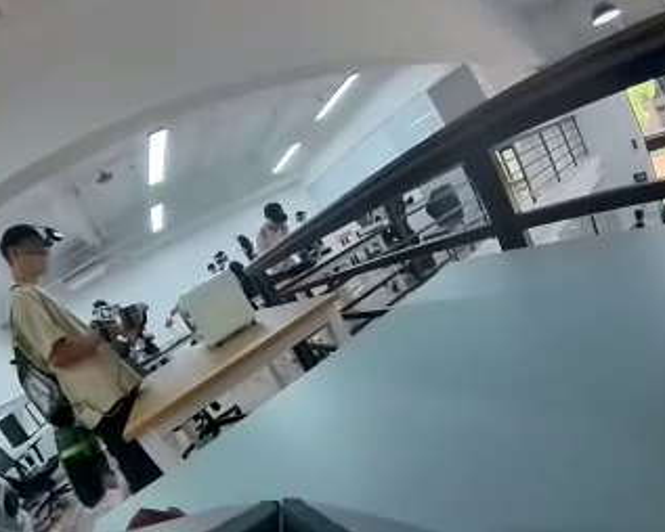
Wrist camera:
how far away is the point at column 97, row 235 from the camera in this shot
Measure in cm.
~473.1 cm
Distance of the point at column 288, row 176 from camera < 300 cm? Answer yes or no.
No
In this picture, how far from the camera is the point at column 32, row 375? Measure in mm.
~905 mm
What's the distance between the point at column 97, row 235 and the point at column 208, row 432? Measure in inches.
~183.5 in
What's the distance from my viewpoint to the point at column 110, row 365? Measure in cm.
~109.1 cm
